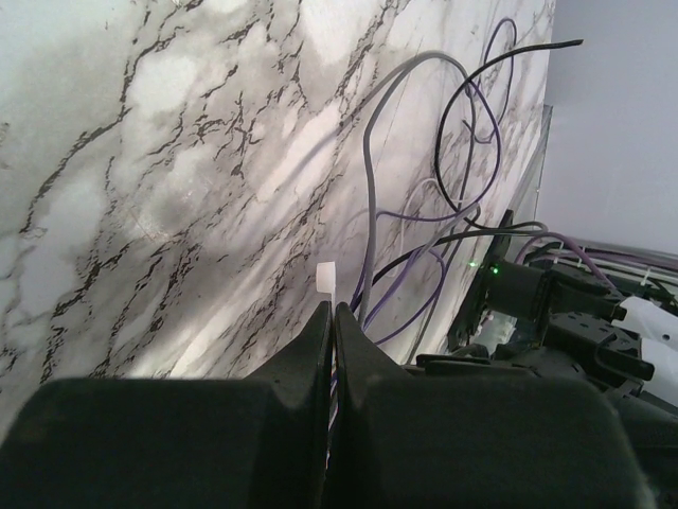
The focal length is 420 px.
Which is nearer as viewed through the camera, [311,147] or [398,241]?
[311,147]

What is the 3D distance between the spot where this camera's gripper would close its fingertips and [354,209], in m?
0.071

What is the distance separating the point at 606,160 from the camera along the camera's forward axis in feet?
2.115

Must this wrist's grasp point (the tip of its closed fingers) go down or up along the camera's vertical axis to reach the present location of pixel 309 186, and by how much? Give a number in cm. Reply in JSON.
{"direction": "up", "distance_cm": 4.7}

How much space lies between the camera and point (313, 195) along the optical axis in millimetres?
175

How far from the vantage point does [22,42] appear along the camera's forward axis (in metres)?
0.081

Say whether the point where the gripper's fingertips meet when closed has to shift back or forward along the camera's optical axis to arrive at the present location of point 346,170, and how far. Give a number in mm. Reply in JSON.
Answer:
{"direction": "forward", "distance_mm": 41}

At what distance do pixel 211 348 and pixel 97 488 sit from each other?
123mm

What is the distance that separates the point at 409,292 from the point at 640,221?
60.1cm

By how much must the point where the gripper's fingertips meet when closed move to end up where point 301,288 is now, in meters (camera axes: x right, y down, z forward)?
(-0.010, -0.003, 0.036)

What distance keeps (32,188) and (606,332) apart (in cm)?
35.0

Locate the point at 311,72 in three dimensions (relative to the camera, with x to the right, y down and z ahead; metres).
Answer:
(-0.010, -0.068, 0.154)

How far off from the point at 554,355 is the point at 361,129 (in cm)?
21.6

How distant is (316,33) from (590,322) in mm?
294

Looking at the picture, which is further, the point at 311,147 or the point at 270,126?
the point at 311,147

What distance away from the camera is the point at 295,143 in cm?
15.6

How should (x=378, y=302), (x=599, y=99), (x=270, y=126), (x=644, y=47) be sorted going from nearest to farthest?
(x=270, y=126)
(x=378, y=302)
(x=644, y=47)
(x=599, y=99)

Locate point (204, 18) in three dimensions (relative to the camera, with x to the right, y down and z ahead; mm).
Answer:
(-36, -65, 112)

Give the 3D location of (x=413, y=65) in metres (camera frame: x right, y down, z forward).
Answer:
(0.040, -0.101, 0.218)

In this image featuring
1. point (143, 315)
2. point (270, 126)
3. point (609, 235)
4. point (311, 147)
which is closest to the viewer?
point (143, 315)

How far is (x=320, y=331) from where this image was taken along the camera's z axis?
111 millimetres

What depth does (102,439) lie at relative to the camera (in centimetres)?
3.1

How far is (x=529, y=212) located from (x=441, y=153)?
19.46 inches

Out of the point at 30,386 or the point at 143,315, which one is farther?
the point at 143,315

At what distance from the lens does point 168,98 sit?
110mm

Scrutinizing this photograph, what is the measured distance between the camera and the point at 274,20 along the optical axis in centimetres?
13.2

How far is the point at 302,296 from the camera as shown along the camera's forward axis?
188 mm
